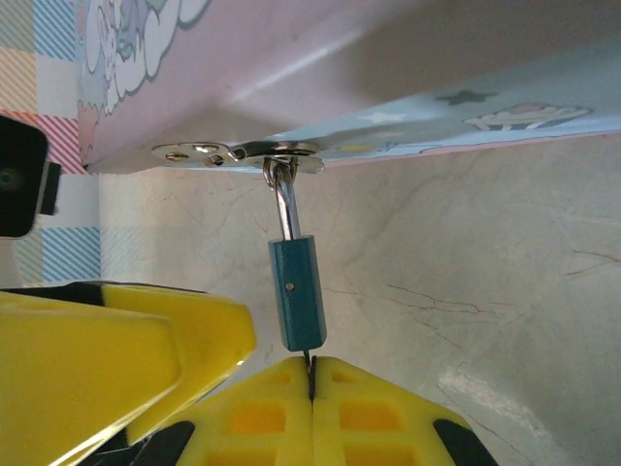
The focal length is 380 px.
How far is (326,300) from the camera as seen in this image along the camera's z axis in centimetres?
14.6

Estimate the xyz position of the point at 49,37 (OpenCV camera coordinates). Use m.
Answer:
(-0.391, -0.299, 0.574)

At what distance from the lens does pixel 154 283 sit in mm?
346

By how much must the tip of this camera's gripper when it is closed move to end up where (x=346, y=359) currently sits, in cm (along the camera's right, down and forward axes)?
(1.3, 1.0, 4.6)

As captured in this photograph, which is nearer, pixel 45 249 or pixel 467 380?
pixel 467 380

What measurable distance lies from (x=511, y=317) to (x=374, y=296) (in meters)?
0.045

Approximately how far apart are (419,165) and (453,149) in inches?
0.51

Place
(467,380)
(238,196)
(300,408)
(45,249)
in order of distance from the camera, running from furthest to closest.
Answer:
(45,249), (238,196), (467,380), (300,408)

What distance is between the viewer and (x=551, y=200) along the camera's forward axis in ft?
0.270

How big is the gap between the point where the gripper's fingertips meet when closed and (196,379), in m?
0.043

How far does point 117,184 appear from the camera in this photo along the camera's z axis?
46.5cm

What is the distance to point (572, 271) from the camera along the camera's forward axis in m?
0.080

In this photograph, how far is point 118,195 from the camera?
0.462 m

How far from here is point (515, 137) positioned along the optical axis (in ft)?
0.264

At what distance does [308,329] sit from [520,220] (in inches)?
2.20

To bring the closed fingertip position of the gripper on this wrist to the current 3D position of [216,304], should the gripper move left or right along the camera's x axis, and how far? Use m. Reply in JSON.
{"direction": "left", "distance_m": 0.030}

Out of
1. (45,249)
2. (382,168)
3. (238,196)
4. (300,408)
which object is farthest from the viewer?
(45,249)

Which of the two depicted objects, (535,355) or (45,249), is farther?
(45,249)

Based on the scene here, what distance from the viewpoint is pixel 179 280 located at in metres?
0.287

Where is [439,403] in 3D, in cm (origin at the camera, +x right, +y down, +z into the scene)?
(3.8, 4.8, 10.7)

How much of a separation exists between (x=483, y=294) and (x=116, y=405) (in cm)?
8.9

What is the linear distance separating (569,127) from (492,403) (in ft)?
0.220

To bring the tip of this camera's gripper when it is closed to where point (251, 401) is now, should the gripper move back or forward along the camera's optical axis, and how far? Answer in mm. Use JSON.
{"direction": "back", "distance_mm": 21}

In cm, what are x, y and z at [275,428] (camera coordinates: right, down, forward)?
(-0.6, 3.7, 7.3)

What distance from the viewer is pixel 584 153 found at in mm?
77

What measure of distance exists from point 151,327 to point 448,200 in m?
0.081
